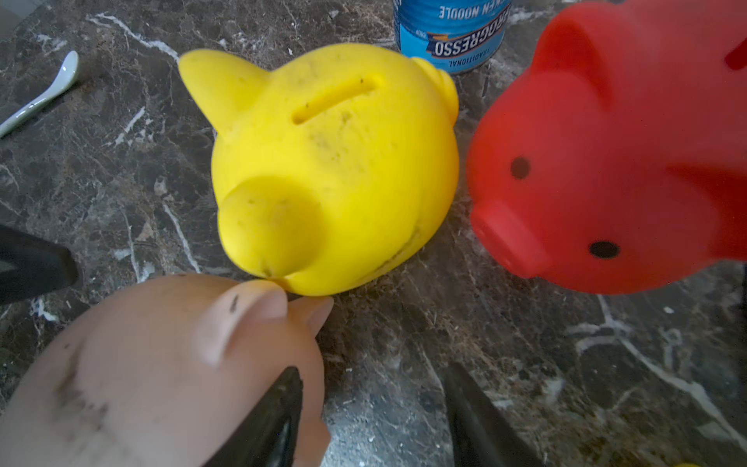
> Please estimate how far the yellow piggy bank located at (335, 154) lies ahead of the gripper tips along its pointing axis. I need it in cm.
2.3cm.
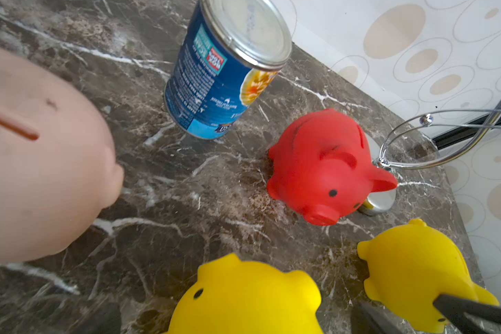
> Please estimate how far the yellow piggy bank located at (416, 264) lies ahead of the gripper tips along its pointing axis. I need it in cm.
13.5cm.
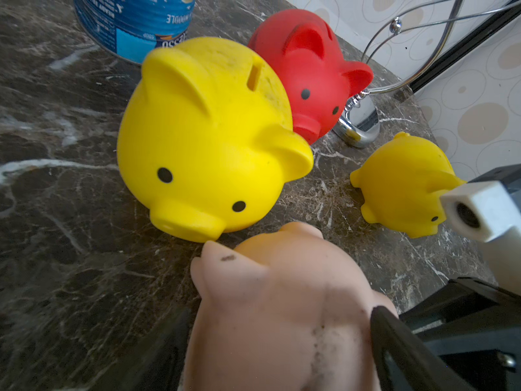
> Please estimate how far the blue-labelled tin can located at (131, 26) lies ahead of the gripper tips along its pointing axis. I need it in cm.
14.0cm.
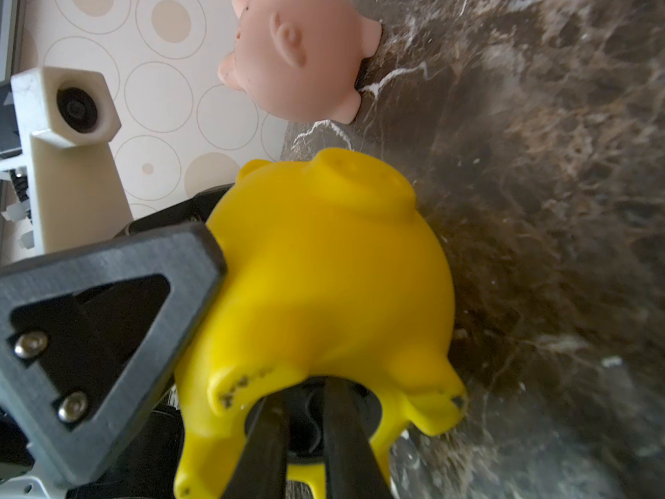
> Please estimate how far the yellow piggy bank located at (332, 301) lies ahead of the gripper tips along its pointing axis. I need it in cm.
0.6cm.
